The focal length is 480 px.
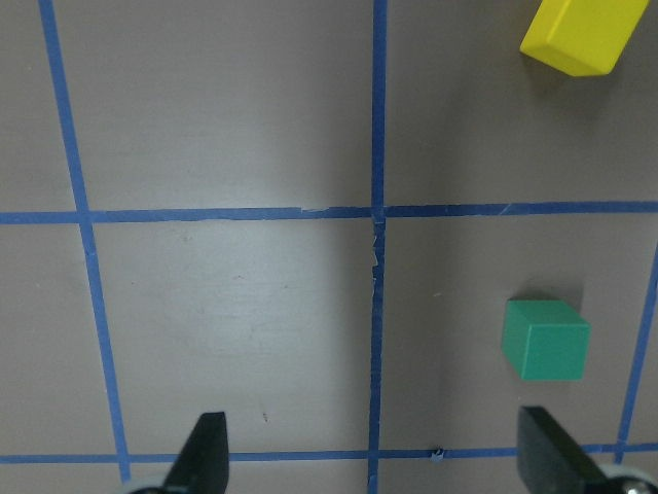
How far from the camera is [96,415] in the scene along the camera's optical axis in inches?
17.41

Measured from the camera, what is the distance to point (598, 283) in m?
0.41

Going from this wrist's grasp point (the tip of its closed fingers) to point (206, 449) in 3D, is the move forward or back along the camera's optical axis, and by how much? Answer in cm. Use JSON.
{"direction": "back", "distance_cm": 3.6}

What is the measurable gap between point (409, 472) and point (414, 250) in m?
0.23

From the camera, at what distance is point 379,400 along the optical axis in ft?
1.45

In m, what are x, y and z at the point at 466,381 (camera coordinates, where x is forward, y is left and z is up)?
(0.437, -0.123, -0.121)

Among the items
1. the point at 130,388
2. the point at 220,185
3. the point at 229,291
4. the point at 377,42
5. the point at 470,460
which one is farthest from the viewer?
the point at 470,460

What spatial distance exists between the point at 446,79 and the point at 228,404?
337mm

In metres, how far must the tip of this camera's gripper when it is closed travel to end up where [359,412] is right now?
0.30

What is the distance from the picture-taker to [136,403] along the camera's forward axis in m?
0.44

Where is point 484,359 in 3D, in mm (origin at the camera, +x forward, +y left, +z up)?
(431, -138, -100)

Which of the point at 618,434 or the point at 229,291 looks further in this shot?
the point at 618,434

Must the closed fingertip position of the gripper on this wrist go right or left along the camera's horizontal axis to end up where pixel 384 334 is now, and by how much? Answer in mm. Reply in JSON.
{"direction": "right", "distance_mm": 34}

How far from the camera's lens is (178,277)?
403 mm

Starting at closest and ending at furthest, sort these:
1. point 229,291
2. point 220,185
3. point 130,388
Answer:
1. point 220,185
2. point 229,291
3. point 130,388

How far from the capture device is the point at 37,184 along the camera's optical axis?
0.38 m

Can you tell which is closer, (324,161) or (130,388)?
(324,161)

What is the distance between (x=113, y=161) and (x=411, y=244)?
248mm

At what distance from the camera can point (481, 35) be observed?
35.0 centimetres

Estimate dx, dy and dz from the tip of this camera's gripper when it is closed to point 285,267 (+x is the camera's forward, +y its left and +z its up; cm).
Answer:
(24.2, 5.2, 4.2)

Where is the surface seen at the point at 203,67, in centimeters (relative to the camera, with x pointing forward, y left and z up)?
(35.4, 9.6, 13.5)

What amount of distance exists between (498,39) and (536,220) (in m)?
0.14

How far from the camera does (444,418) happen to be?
44.8cm

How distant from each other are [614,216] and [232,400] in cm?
36.7

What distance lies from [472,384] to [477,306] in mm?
78

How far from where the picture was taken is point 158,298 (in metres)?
0.41

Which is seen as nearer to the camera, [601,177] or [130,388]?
[601,177]
